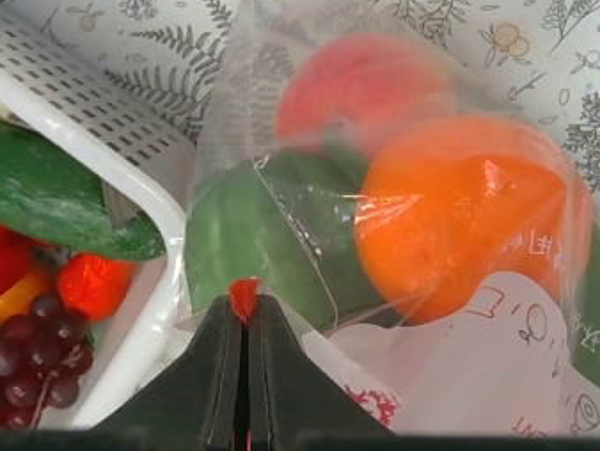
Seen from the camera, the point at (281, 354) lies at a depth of 106mm.
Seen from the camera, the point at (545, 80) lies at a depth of 312mm.
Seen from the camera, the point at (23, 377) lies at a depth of 376mm.
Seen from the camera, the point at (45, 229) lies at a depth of 294mm.
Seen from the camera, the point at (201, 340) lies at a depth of 113mm.
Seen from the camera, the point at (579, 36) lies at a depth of 299mm.
